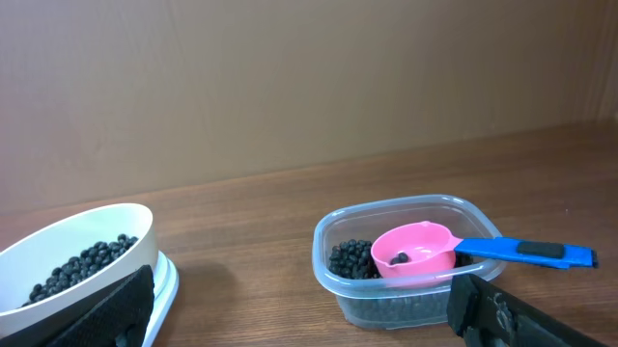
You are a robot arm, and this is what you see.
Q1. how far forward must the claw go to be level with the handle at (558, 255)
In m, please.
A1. Roughly 0.093 m.

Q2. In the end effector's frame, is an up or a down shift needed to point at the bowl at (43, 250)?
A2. In the end effector's frame, pointing straight at the bowl at (43, 250) requires the gripper to move down.

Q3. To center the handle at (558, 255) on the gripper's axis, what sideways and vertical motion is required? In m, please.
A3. Shift 0.167 m right and 0.064 m down.

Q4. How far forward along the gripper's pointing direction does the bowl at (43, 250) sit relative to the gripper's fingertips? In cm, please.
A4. Looks like 21.4 cm.

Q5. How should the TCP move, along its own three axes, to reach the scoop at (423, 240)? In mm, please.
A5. It's 116 mm right, 119 mm down and 184 mm forward.

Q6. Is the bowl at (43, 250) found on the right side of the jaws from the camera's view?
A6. no

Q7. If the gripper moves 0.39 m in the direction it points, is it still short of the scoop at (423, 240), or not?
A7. no

